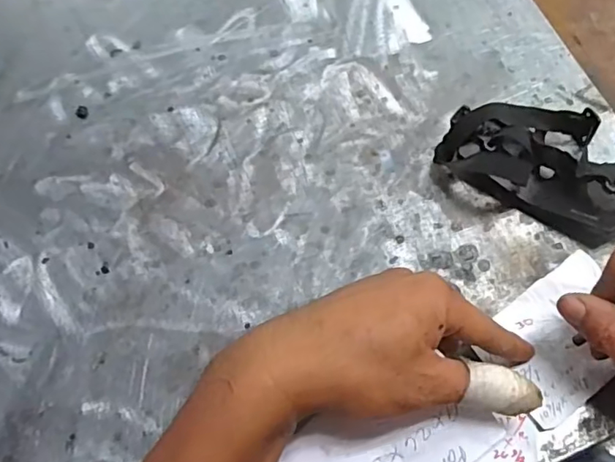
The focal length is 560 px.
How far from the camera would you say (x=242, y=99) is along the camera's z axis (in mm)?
456

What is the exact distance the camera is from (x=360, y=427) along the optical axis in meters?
0.291

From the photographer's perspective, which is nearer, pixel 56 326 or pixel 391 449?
pixel 391 449

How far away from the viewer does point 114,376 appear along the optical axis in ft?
1.231

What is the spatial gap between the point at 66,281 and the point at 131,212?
6.2 centimetres

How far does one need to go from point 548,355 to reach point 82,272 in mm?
310

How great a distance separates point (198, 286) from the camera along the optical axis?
15.36 inches

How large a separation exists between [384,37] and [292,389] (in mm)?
316

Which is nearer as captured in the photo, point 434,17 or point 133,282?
point 133,282

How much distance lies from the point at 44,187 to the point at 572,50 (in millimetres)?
416

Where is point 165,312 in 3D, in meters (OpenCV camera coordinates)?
(-0.089, 0.054, 0.387)

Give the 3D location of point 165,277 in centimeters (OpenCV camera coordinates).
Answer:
(-9.1, 3.2, 39.8)

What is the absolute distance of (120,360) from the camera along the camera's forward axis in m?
0.380

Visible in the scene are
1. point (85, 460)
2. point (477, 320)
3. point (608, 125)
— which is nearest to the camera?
point (477, 320)

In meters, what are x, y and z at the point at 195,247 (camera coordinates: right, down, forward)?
(-0.072, 0.012, 0.403)

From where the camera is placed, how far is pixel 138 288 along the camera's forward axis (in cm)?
39.9

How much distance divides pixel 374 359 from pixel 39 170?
1.052 ft

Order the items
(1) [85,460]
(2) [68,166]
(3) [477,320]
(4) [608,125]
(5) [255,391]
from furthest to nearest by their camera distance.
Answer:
(2) [68,166], (4) [608,125], (1) [85,460], (3) [477,320], (5) [255,391]

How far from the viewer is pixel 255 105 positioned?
0.451 meters

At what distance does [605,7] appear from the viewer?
0.440m

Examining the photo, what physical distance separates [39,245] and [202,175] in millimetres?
117

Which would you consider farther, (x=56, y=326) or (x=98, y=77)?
(x=98, y=77)

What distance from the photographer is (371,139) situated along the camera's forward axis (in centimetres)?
41.9
